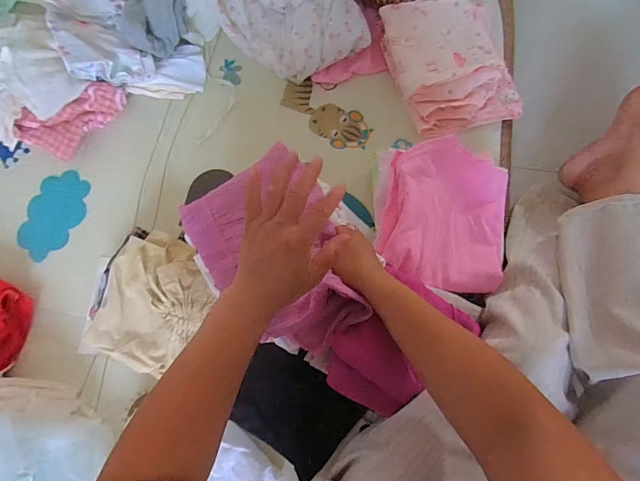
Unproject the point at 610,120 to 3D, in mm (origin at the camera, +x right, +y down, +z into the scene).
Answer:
(441, -181, 515)

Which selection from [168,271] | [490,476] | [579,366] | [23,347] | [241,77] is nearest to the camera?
[490,476]

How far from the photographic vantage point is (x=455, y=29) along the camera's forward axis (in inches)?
24.14

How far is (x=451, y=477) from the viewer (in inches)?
14.30

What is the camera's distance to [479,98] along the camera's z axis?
1.941 feet

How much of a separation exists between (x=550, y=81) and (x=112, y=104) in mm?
770

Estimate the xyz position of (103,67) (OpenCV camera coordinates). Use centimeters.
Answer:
(-36.8, -29.4, 60.9)

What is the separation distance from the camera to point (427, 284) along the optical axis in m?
0.492

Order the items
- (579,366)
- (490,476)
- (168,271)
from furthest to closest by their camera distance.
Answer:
1. (168,271)
2. (579,366)
3. (490,476)

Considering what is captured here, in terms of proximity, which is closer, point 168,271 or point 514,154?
point 168,271

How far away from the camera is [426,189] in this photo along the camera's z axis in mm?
504

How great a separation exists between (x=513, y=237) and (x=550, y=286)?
108 mm

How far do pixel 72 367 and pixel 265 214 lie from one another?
1.446 feet

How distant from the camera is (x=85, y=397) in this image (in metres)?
0.545

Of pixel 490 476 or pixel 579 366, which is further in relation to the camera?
pixel 579 366

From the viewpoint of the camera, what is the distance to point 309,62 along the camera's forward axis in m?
0.635

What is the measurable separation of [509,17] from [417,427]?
2.442 ft

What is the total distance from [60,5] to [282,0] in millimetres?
408

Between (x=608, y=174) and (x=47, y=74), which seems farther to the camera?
(x=47, y=74)

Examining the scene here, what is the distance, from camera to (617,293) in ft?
1.375

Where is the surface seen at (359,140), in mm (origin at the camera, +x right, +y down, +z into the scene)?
(72, -179, 624)

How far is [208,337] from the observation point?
34.0 cm

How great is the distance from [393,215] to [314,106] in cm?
28.0
